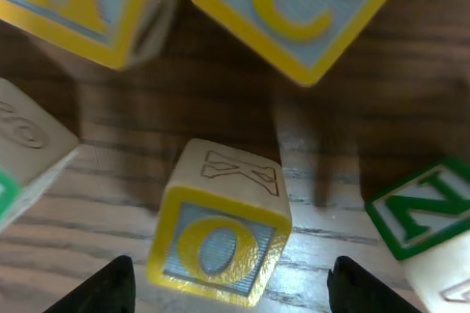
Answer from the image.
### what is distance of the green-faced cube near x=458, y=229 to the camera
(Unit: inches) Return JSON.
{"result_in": 3}

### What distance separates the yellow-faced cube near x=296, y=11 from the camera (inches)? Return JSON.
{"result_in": 2}

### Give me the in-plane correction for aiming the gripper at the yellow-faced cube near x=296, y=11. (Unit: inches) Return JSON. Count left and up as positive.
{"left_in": -1, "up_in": 3}

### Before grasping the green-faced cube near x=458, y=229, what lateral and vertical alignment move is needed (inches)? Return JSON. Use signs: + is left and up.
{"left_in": -2, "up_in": 1}

